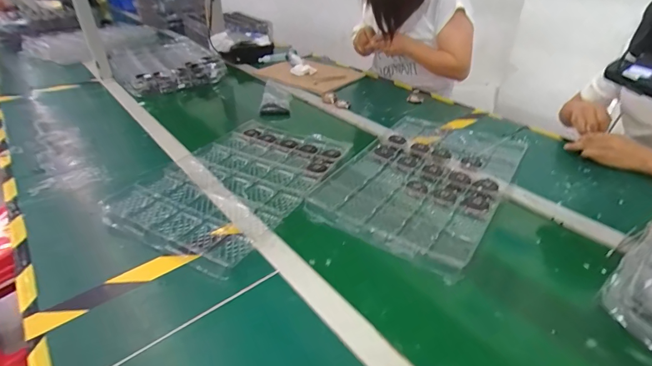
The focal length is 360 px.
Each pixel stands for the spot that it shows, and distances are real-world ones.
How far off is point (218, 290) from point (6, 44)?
79.96 inches

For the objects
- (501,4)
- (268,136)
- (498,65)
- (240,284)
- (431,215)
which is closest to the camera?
(240,284)

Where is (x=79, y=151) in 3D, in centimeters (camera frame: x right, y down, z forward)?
(-59.2, -7.5, 86.9)

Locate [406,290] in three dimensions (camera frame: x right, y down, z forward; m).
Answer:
(0.111, 0.149, 0.503)

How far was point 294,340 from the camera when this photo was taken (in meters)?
0.45

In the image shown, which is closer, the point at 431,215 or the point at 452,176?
the point at 431,215

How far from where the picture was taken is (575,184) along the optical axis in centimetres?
72.4

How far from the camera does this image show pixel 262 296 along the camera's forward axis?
19.47 inches

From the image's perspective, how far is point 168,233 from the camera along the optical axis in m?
0.60

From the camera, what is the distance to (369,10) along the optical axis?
131.5 centimetres

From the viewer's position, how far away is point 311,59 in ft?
4.83

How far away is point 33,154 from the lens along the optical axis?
90.3 centimetres

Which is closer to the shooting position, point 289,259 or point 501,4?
point 289,259

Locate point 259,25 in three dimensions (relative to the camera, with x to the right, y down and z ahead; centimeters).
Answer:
(-31.0, -72.9, 167.8)

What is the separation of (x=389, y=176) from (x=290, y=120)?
424mm

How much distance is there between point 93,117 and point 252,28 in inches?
35.39

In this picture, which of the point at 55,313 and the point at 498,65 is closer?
the point at 55,313

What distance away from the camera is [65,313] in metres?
0.48

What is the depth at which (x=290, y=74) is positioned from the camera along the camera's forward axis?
1.31 m

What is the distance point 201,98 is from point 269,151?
59.5 centimetres

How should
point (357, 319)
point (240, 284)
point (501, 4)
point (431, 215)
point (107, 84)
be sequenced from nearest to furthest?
point (357, 319), point (240, 284), point (431, 215), point (107, 84), point (501, 4)

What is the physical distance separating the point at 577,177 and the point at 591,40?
0.89 metres

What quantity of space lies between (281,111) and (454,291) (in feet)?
2.38
